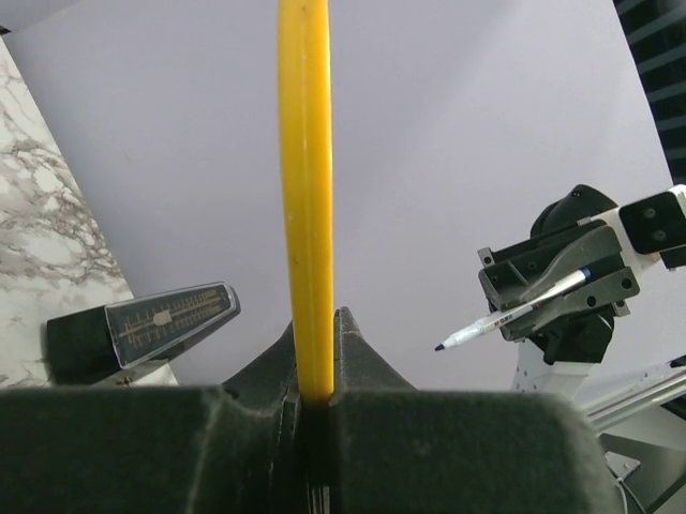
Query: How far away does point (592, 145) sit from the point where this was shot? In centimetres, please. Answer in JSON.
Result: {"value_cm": 74.5}
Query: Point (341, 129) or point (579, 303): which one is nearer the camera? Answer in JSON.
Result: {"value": "point (579, 303)"}
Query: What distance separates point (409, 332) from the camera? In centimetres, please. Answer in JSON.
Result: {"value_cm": 78.2}
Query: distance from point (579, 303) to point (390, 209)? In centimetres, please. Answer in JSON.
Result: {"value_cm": 48.5}
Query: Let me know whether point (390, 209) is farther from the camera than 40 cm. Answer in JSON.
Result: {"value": true}
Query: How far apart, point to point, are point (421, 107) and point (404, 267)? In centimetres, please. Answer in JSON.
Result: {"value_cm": 28.1}
